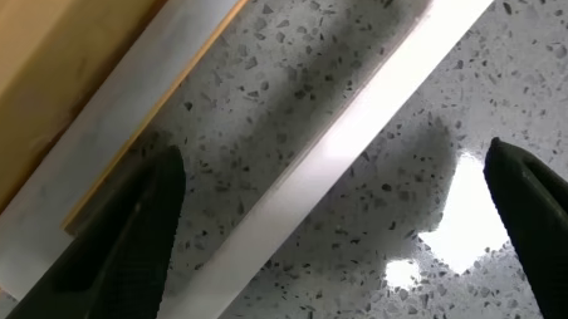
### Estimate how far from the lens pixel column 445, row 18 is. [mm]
99 mm

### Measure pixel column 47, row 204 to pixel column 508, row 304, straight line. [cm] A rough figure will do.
16 cm

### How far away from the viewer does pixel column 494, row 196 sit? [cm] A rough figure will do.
11 cm

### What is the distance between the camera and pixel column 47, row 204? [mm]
104 mm

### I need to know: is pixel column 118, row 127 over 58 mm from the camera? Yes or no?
yes

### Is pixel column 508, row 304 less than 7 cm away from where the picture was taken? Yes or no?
no

